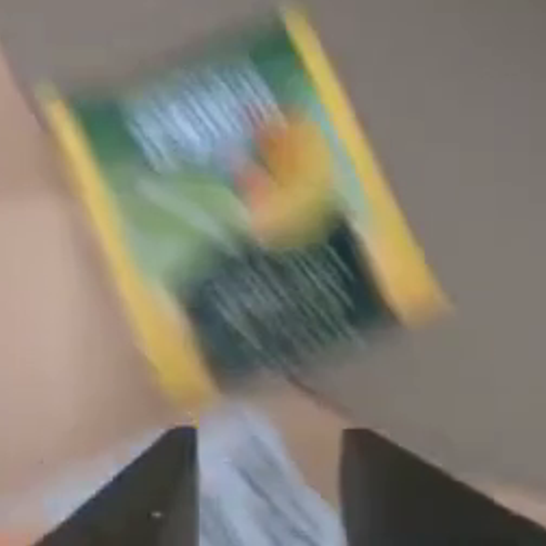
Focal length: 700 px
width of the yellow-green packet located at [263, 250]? It measures about 6.6 cm.
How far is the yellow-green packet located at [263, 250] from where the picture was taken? I'd say 15.7 cm.
